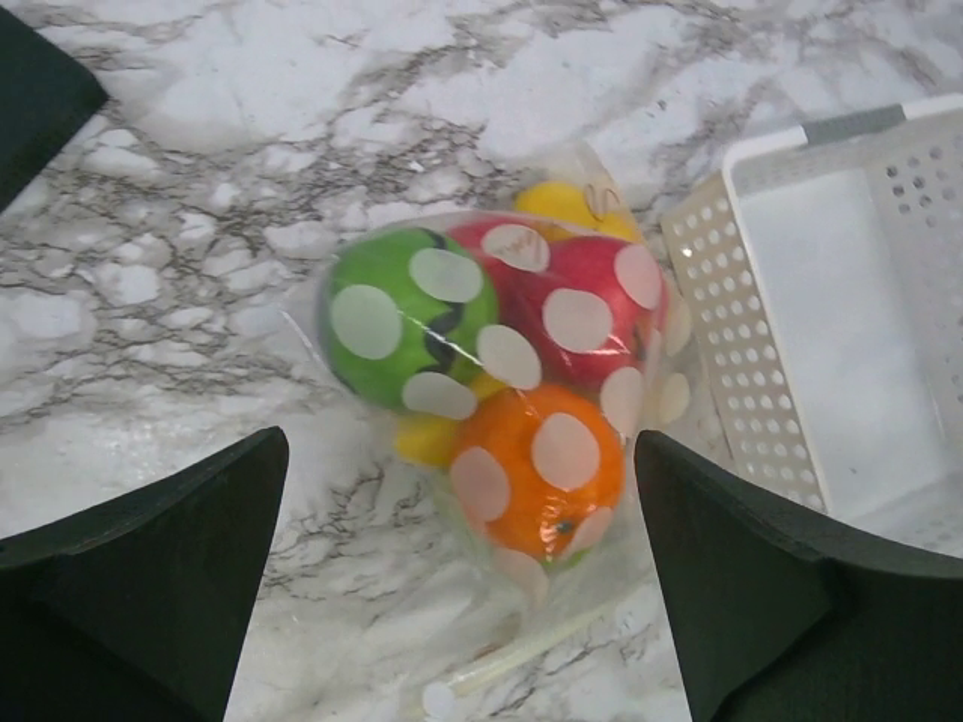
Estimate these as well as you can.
Is the green fruit at (410,301) within 5 centimetres of the gripper's line of approach? Yes
If the end effector travels 20 centimetres straight along where it's pointed, does it stop short of the green fruit at (410,301)? No
